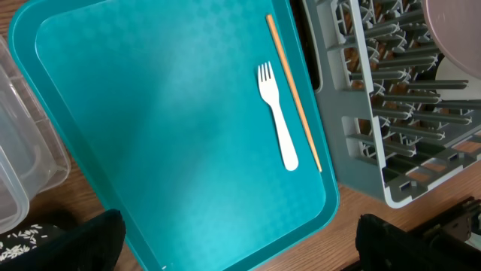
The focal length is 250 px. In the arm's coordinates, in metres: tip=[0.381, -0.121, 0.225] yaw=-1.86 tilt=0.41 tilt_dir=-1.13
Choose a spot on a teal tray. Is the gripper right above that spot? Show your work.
Teal tray: pixel (137, 67)
Where the gripper would land: (184, 129)
Gap right in the picture ≈ -0.051 m
Gap up in the picture ≈ 0.074 m
Picture right, in the arm's axes = (cos(yaw), sin(yaw)) = (cos(-1.86), sin(-1.86)) = (-0.285, -0.958)
Picture up, in the arm's axes = (-sin(yaw), cos(yaw)) = (0.958, -0.285)
Move = gap right × picture right + gap up × picture up = -0.051 × (-0.285, -0.958) + 0.074 × (0.958, -0.285) = (0.085, 0.028) m
Target = tip + move = (0.381, -0.121) + (0.085, 0.028) = (0.466, -0.093) m
Length of the move = √(0.085² + 0.028²) = 0.089 m
Lined up (within 0.02 m)? 0.089 ≥ 0.02, so no
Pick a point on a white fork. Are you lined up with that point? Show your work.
White fork: pixel (267, 85)
Where the gripper would land: (184, 129)
Gap right in the picture ≈ 0.108 m
Gap up in the picture ≈ 0.057 m
Picture right, in the arm's axes = (cos(yaw), sin(yaw)) = (cos(-1.86), sin(-1.86)) = (-0.285, -0.958)
Picture up, in the arm's axes = (-sin(yaw), cos(yaw)) = (0.958, -0.285)
Move = gap right × picture right + gap up × picture up = 0.108 × (-0.285, -0.958) + 0.057 × (0.958, -0.285) = (0.024, -0.120) m
Target = tip + move = (0.381, -0.121) + (0.024, -0.120) = (0.405, -0.241) m
Length of the move = √(0.024² + (-0.120)²) = 0.122 m
Lined up (within 0.02 m)? 0.122 ≥ 0.02, so no
